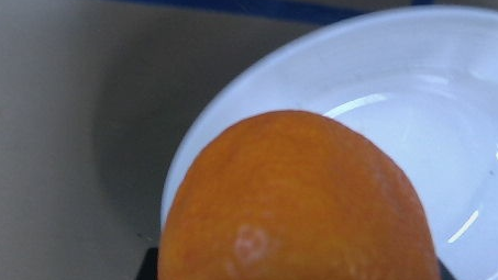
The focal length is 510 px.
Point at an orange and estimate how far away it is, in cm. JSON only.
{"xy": [298, 258], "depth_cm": 11.0}
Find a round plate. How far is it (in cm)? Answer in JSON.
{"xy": [474, 97], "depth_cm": 23.9}
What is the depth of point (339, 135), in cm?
13.1
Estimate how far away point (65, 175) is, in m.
0.271
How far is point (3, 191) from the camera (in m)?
0.275
